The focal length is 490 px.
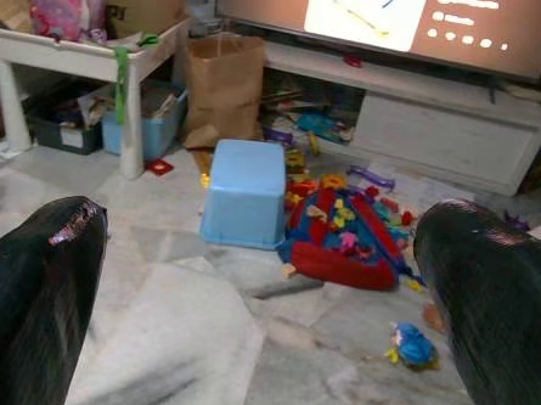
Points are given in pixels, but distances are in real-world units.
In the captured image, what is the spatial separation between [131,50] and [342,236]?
30.37 inches

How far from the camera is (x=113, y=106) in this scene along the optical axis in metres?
1.504

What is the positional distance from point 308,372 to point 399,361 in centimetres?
21.4

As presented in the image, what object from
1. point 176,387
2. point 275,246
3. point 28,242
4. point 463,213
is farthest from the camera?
point 275,246

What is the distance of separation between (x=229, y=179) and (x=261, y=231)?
166 mm

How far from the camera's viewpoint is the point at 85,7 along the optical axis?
128.3cm

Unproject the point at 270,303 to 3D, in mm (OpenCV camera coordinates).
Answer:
(-3, 243, 1201)

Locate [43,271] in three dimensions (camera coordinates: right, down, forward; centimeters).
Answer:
(-3.2, 1.0, 6.7)

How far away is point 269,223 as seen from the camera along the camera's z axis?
4.292 feet

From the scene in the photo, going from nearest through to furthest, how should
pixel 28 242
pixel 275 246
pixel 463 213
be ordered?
pixel 28 242, pixel 463 213, pixel 275 246

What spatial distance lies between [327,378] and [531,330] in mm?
1053

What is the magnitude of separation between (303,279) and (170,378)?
0.438 meters

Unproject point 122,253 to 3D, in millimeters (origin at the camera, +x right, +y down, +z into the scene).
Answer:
(-388, 133, 1252)

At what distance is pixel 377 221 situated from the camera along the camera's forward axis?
1463mm

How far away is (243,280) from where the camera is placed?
1249 mm

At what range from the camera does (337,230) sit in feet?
4.682

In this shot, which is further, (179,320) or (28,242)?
(179,320)

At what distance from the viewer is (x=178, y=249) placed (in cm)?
129.8

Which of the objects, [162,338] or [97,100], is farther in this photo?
[97,100]

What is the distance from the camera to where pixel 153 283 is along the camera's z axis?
1.187 metres

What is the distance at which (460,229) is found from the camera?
90 mm

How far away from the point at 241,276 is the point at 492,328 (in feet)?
3.917

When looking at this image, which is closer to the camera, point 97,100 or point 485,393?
point 485,393
